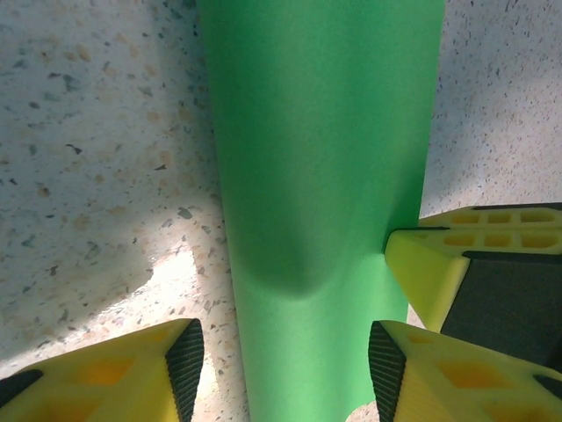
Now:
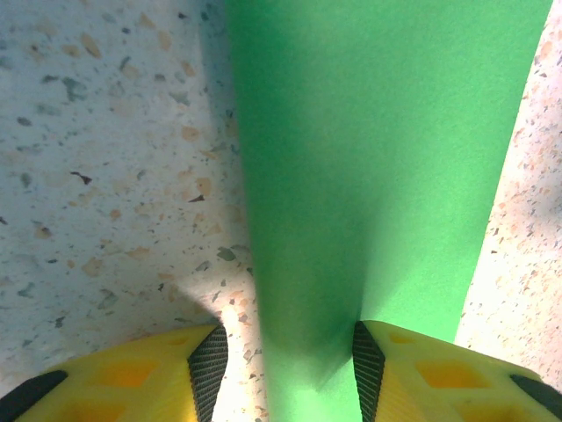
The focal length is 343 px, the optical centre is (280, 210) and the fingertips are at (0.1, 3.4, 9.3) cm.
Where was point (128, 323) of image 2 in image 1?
[109, 273]
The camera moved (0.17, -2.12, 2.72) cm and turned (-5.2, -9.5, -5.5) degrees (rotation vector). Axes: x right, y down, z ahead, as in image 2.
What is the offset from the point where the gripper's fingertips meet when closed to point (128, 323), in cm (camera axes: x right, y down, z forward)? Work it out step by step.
Match in image 1: (109, 273)
Lens distortion: small
With the camera's turn undone = (109, 273) rotated by (5.2, 9.5, 5.5) degrees = (173, 225)
Shift in y = 225 - 323 = -98 px
Pixels from centre = 225 - 210 = 15 px
Depth = (focal length · move down - pixels from centre · move ahead) / shift = (343 · (-2.12) - 15 · 2.72) / (-98) = (-727.16 - 40.8) / (-98) = -767.96 / (-98) = 7.8 cm
Right of the camera = (x - centre x) · depth / focal length = (128 - 280) · 7.8 / 343 = -3.5 cm
Down from the camera = (y - centre y) · depth / focal length = (323 - 210) · 7.8 / 343 = 2.6 cm
From the fingertips = (right, down, depth) - fingertips = (-3.5, 2.6, 7.8) - (0.1, 3.4, 9.3) = (-3.6, -0.8, -1.5) cm
Between the fingers? maybe
